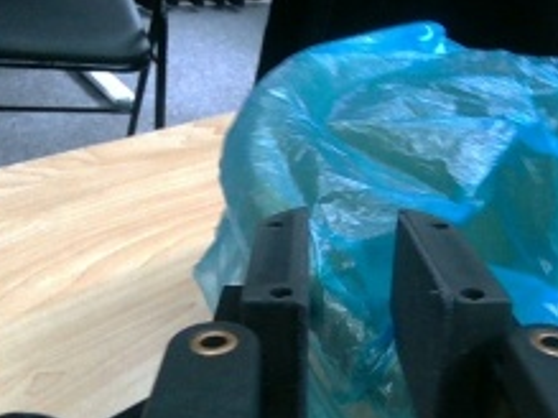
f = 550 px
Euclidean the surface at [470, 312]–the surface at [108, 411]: 262 mm
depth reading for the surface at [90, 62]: 1026 mm
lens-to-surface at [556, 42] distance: 1229 mm
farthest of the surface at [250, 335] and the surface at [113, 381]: The surface at [113, 381]
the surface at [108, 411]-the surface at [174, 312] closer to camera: The surface at [108, 411]
